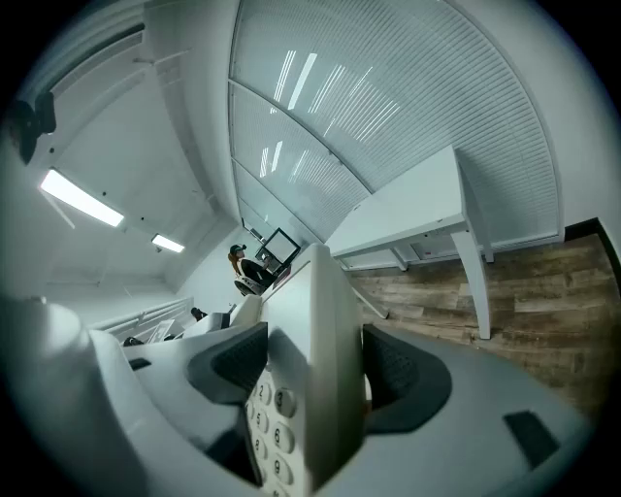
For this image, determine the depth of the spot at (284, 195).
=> 1.77 m
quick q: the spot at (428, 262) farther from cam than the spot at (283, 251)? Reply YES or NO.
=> NO
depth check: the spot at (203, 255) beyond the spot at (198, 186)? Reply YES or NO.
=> YES
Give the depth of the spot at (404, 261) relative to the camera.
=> 1.24 m
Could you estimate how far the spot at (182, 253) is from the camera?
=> 3.88 m
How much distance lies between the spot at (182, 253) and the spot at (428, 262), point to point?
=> 5.90 m
